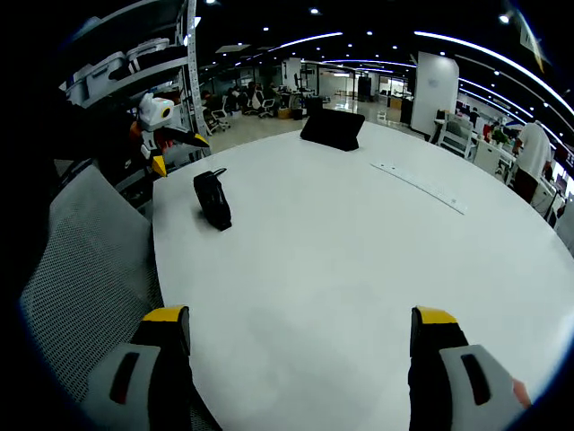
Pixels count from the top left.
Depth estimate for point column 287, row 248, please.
approx. 0.29 metres
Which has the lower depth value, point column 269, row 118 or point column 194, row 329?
point column 194, row 329
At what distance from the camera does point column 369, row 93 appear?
approx. 4.75 metres
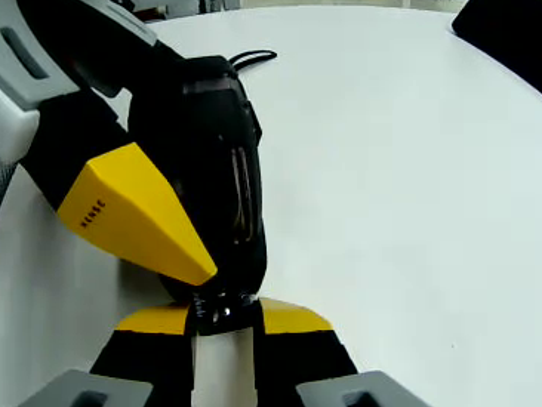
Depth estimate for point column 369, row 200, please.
approx. 0.18 metres
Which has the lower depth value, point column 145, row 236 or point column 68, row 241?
point column 145, row 236
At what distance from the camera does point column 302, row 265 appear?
approx. 0.15 metres
